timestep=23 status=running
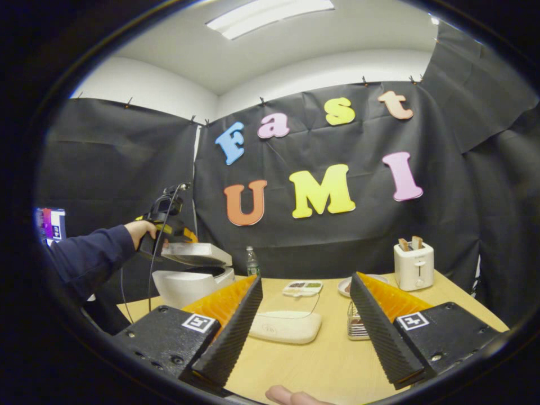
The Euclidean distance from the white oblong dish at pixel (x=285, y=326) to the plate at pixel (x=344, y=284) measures 390 millimetres.
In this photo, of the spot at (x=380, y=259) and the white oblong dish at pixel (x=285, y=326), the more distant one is the spot at (x=380, y=259).
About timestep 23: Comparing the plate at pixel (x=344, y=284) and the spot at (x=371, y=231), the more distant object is the spot at (x=371, y=231).
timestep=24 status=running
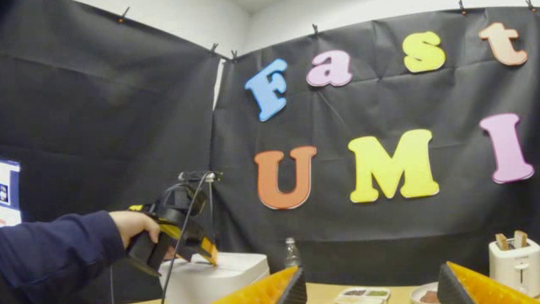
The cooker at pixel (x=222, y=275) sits 528 millimetres from the camera.
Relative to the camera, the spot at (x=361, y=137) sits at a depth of 1113 millimetres.
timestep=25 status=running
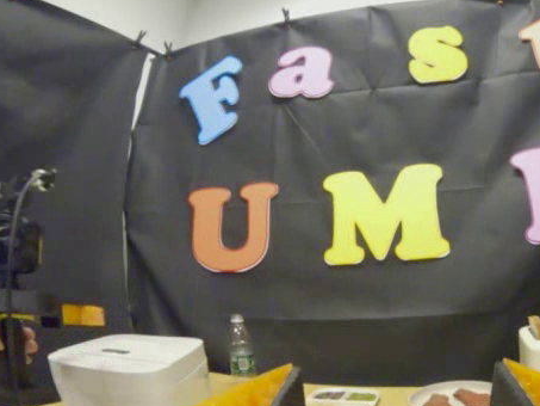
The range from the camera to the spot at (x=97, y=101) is 1397 millimetres.
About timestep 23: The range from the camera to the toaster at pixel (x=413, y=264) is 398 millimetres.
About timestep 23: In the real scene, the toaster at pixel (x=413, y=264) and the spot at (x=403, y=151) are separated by 728 millimetres, point to point.
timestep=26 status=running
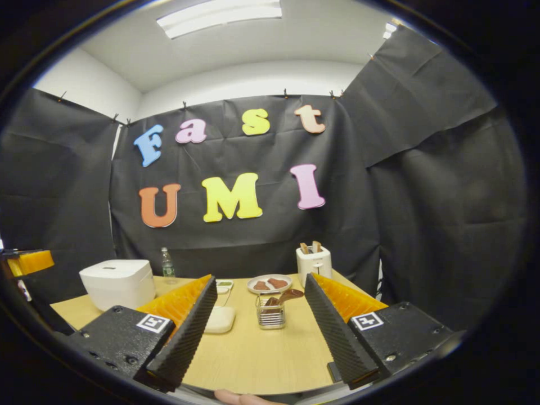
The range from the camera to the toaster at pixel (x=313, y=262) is 638 millimetres.
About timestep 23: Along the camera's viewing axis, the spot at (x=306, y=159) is 1070 millimetres out.
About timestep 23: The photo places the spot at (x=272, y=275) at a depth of 1020 millimetres.
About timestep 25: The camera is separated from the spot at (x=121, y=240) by 1287 millimetres.
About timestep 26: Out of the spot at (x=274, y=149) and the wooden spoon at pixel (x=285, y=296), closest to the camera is the wooden spoon at pixel (x=285, y=296).
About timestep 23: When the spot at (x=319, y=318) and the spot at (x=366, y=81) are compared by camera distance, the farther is the spot at (x=366, y=81).
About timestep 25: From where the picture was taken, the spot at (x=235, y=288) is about 1166 millimetres away.
